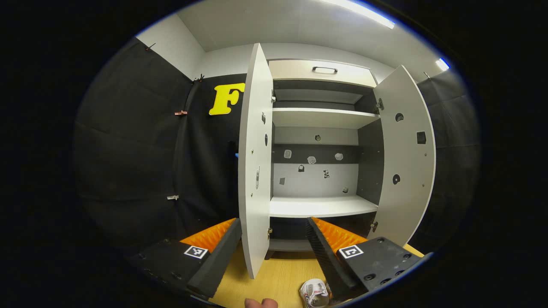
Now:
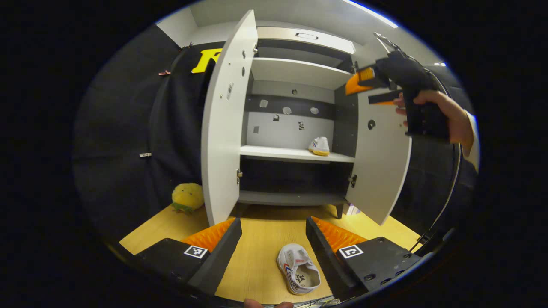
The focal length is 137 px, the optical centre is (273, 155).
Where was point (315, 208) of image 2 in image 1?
hidden
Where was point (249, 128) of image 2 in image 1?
[275, 180]
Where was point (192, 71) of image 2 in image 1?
[210, 112]
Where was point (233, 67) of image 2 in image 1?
[256, 148]
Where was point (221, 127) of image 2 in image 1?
[255, 215]
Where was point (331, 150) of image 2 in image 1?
[356, 195]
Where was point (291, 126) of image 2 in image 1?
[317, 175]
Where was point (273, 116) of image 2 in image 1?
[298, 166]
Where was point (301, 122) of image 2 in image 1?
[326, 171]
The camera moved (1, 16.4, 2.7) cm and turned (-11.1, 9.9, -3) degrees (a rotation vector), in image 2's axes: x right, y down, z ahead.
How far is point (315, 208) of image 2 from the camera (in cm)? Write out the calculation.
Match in image 1: hidden, so can't triangulate
Estimated depth ~ 63.7 cm
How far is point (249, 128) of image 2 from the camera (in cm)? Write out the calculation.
Match in image 1: (275, 180)
Lens distortion: too large to triangulate
Estimated depth ~ 73.7 cm
